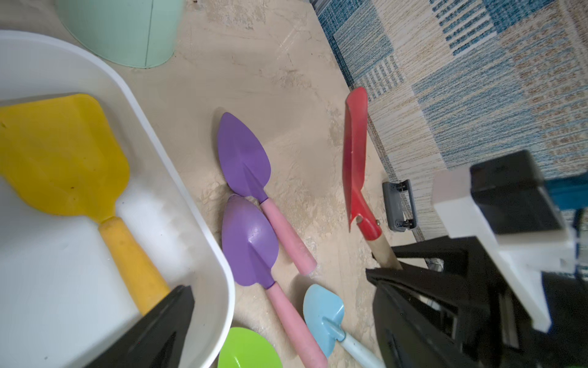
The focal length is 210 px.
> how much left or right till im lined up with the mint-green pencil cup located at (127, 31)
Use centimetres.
Should be 14.4 centimetres left.
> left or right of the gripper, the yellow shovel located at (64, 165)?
Left for the yellow shovel located at (64, 165).
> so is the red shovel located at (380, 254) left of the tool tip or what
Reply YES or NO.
NO
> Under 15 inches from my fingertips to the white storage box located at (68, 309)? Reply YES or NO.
YES
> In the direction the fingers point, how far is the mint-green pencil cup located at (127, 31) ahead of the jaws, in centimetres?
Around 16.4 centimetres forward.
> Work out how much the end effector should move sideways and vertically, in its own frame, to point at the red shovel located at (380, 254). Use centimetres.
To center the red shovel located at (380, 254) on the tool axis, the gripper moves 8.4 centimetres right and 4.8 centimetres down.
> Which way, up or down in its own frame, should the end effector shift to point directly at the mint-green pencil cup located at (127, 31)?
It's up.
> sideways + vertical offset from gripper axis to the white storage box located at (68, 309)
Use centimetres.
It's 16.0 centimetres left and 6.2 centimetres down in the gripper's frame.
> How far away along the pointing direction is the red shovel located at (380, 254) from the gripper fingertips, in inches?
2.7 inches along the approach axis.
